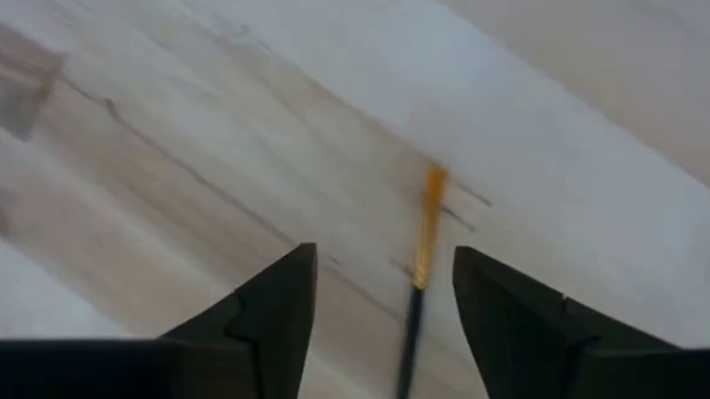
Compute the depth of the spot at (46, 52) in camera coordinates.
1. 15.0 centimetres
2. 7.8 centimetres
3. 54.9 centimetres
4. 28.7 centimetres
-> 1.
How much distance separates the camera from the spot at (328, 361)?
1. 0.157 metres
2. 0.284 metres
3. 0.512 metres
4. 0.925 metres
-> 1.
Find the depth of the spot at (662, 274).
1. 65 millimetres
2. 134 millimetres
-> 2.
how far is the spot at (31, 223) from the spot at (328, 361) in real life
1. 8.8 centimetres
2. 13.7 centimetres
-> 2.
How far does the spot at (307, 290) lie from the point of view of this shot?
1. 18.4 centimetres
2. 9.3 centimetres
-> 2.
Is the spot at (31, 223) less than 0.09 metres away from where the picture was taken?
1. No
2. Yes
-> 1.
